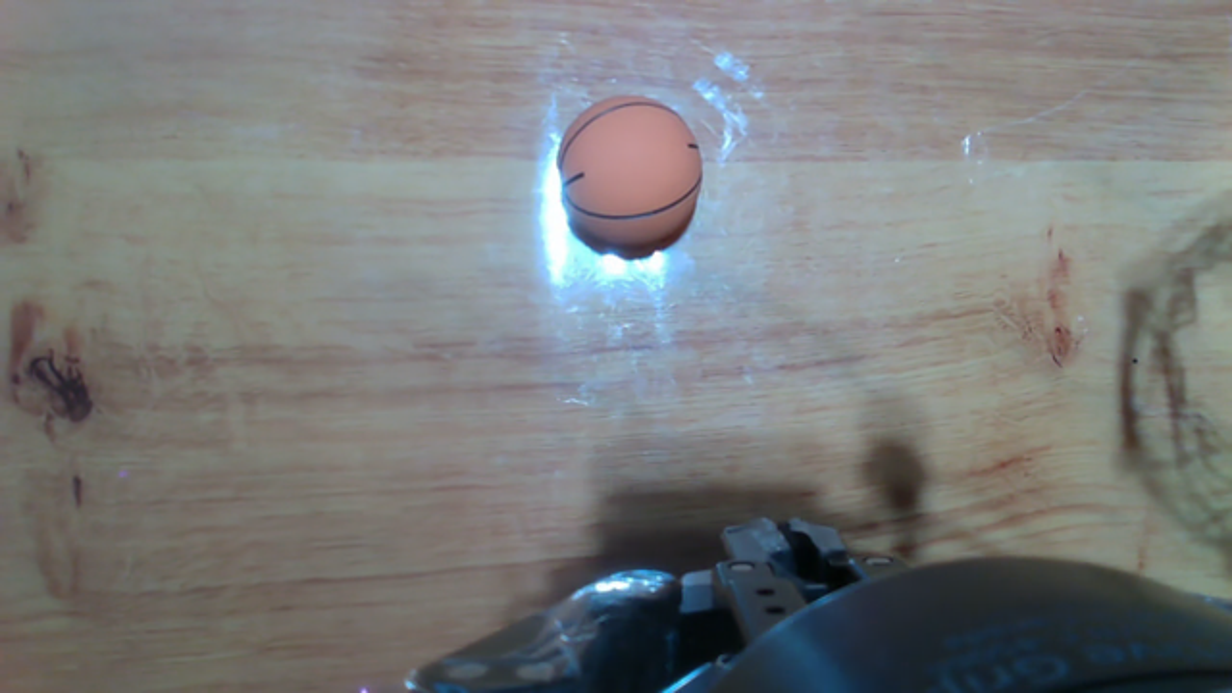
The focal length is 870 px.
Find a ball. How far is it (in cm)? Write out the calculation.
Pixel: (630, 154)
Endpoints: (629, 97), (629, 255)
Apparent size = 255 - 97 = 158 px
Physical size ≈ 6.3 cm
Depth = focal length × physical size / apparent size = 870 × 6.3 / 158 = 34.7 cm
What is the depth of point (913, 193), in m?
0.391
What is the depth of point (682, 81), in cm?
38.9
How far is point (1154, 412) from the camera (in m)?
0.395
